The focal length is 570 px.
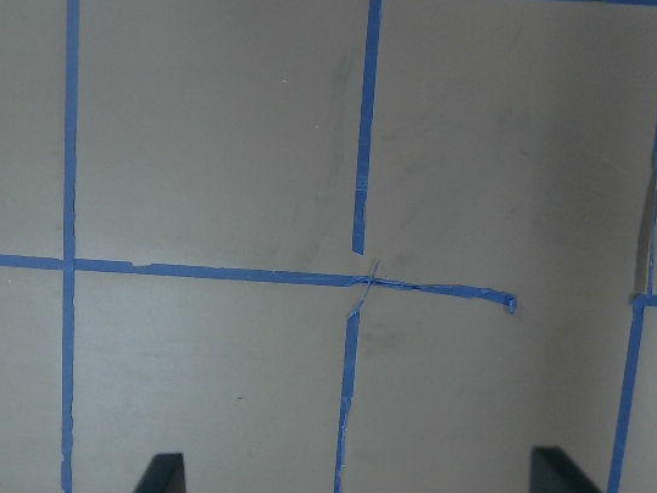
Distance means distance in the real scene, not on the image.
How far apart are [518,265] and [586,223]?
0.064 meters

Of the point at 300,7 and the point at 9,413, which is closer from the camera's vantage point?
the point at 300,7

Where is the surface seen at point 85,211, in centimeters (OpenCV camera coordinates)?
(-20.4, -2.9, 47.1)

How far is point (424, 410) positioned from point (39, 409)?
0.340 meters

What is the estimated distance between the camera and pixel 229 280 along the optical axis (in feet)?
1.567

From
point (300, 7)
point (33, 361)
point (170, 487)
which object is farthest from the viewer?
point (33, 361)

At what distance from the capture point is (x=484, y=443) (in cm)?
49.3

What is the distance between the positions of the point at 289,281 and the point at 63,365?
0.212 metres

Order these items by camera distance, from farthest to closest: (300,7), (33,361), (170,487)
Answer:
1. (33,361)
2. (300,7)
3. (170,487)

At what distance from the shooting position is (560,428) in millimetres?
492

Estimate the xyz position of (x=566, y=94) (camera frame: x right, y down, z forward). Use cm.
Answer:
(18.9, -12.1, 46.0)

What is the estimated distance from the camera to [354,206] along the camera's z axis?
471 mm

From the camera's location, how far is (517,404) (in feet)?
1.605

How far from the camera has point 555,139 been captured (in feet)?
1.522

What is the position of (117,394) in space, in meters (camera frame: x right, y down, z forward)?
(-0.185, 0.130, 0.490)

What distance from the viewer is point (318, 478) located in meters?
0.498

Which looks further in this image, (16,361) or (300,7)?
(16,361)

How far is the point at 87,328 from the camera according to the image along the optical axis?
0.483 metres

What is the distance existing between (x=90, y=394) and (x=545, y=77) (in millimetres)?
466

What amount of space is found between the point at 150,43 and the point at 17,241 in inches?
7.91

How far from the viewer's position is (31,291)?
0.479 metres

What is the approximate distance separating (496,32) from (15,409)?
51.9 cm

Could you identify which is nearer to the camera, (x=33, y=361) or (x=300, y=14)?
(x=300, y=14)
